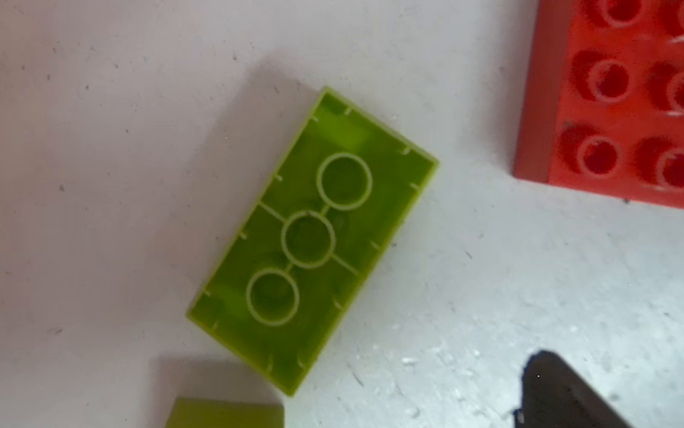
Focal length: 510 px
<question>Give me the depth of the upturned green lego near <311, 239>. [centimetres]</question>
<answer>About 13 cm.</answer>
<question>What is the direct line distance between pixel <636, 60> and pixel <495, 235>? [centimetres]</question>
<answer>Just about 5 cm.</answer>
<question>What distance separates pixel <24, 290> from the camera? [centimetres]</question>
<answer>Somewhere near 14 cm.</answer>
<question>Distance of pixel <476, 149> from the lens? [centimetres]</question>
<answer>That's 15 cm.</answer>
